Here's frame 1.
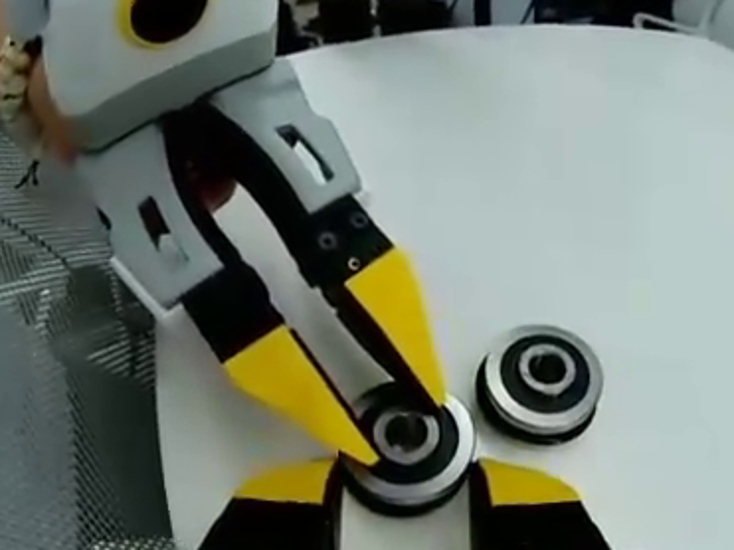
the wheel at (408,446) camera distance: 0.117 m
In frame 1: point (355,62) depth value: 0.455 m
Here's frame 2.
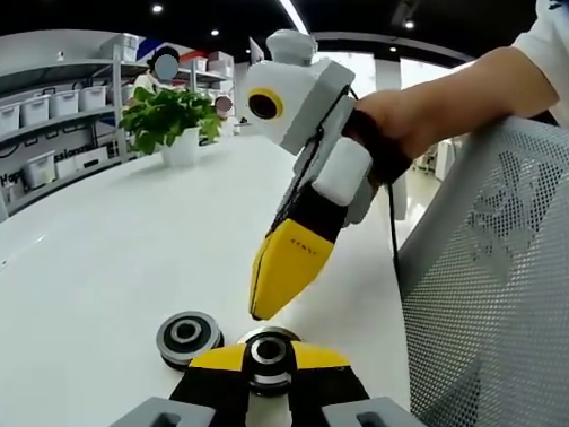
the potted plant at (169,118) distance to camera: 0.664 m
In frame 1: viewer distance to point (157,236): 0.111 m
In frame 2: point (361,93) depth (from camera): 4.968 m
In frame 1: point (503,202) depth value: 0.224 m
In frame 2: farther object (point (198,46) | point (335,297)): point (198,46)
